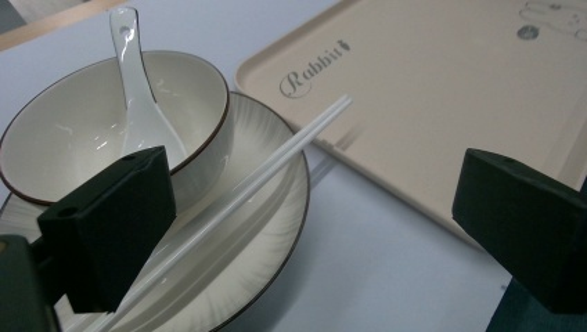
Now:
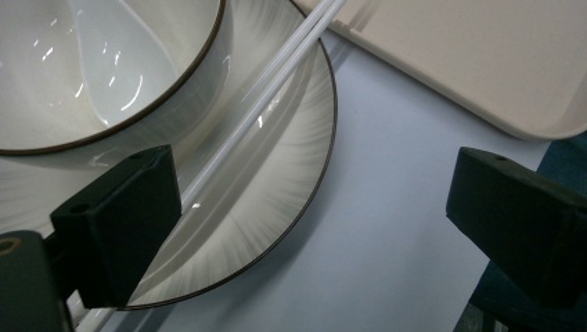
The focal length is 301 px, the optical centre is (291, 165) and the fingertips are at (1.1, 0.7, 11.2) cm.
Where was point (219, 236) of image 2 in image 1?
[189, 309]
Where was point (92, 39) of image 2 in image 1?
[134, 137]
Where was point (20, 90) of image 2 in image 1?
[73, 165]
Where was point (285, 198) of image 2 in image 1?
[254, 279]
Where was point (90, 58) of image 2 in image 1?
[129, 150]
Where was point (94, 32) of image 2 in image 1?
[137, 132]
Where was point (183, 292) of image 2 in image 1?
out of view
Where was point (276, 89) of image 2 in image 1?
[263, 182]
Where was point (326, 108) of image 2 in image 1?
[300, 204]
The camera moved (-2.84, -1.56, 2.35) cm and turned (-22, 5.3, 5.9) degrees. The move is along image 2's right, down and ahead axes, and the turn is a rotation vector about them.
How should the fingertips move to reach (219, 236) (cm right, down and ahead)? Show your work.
Match in image 1: (189, 309)
Lens distortion: small
Without the rotation = (189, 309) rotated by (22, -5.3, -5.9) degrees = (178, 196)
Parallax in x = 178 - 219 = -41 px
Pixels from centre = 178 - 291 = -113 px
Depth = (focal length · move right - pixels from centre · move ahead) / parallax = (301 · (-2.84) - (-113) · 2.35) / (-41) = (-854.84 - (-265.55)) / (-41) = -589.29 / (-41) = 14.4 cm
Right of the camera = (x - centre x) · depth / focal length = (219 - 291) · 14.4 / 301 = -3.4 cm
Down from the camera = (y - centre y) · depth / focal length = (236 - 165) · 14.4 / 301 = 3.4 cm
Offset = (right, down, depth) - fingertips = (-3.4, 3.4, 14.4) - (1.1, 0.7, 11.2) = (-4.5, 2.7, 3.2) cm
Between the fingers? no
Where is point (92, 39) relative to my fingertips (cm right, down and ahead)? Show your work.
Match in image 1: (134, 137)
Lens distortion: small
Without the rotation = (134, 137) rotated by (22, -5.3, -5.9) degrees = (67, 26)
Parallax in x = 67 - 92 = -25 px
Pixels from centre = 67 - 291 = -224 px
Depth = (focal length · move right - pixels from centre · move ahead) / parallax = (301 · (-2.84) - (-224) · 2.35) / (-25) = (-854.84 - (-526.4)) / (-25) = -328.44 / (-25) = 13.1 cm
Right of the camera ≈ -8.8 cm
Down from the camera ≈ -5.6 cm
Offset = (right, down, depth) - fingertips = (-8.8, -5.6, 13.1) - (1.1, 0.7, 11.2) = (-9.9, -6.3, 1.9) cm
Between the fingers? no
